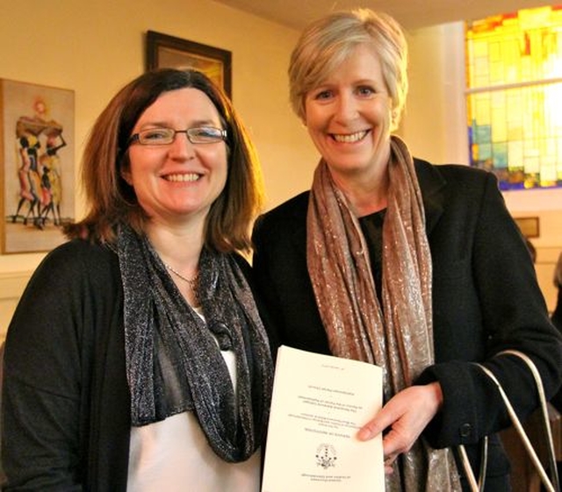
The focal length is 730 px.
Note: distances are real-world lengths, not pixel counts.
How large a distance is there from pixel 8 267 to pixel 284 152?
6.81 ft

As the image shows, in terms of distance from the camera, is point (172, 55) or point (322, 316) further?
point (172, 55)

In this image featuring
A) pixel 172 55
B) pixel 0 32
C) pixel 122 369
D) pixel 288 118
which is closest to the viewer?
pixel 122 369

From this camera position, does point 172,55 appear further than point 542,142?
No

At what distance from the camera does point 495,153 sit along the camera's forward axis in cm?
541

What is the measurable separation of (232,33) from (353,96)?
2.93 metres

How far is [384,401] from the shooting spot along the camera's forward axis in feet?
4.73

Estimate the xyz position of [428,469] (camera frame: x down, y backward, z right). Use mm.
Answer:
(439, -1427, 288)

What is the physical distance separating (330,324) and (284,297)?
0.15 meters

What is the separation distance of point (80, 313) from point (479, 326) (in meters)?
0.79

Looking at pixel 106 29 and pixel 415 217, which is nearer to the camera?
pixel 415 217

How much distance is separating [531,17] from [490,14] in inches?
40.1

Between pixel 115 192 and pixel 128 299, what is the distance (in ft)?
0.82

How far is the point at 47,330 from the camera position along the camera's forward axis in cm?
128

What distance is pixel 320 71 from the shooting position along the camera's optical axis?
155cm

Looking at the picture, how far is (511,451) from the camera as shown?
238 centimetres

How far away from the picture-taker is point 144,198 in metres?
1.50

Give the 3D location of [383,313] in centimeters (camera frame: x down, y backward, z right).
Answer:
(14, -150, 21)

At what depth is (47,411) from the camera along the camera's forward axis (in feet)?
4.17

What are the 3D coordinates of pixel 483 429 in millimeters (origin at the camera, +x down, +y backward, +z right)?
(337, -1336, 371)

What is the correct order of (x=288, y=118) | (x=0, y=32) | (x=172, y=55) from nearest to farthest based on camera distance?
(x=0, y=32)
(x=172, y=55)
(x=288, y=118)

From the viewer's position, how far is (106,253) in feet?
4.66

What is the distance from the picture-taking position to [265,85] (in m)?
4.57
